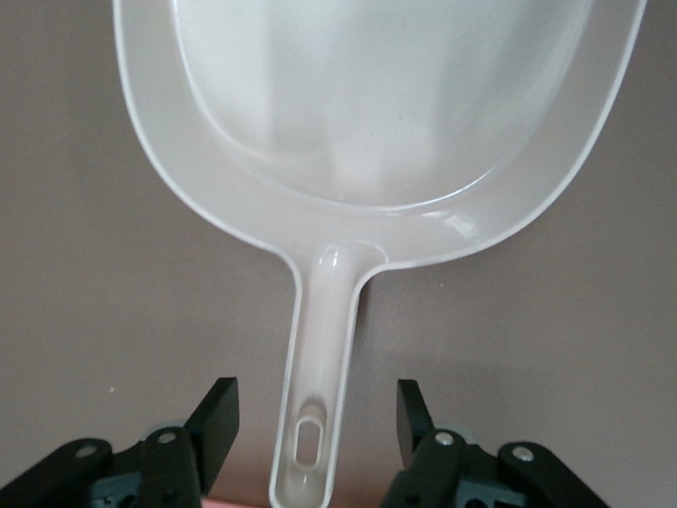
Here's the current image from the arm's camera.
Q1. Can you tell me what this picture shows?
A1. A white pan-shaped object with a handle lies on a plain grey-brown surface, with the two black fingers of a gripper on either side of the handle.

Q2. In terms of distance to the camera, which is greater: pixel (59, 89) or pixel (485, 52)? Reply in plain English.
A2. Seen from the camera, of pixel (59, 89) and pixel (485, 52) the further one is pixel (59, 89).

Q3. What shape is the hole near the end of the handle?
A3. It is an elongated slot with rounded corners.

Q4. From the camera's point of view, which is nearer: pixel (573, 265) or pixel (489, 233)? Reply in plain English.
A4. Of pixel (573, 265) and pixel (489, 233), nearest the camera position is pixel (489, 233).

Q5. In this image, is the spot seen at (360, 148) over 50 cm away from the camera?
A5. No

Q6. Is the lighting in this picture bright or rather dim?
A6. Rather dim and soft

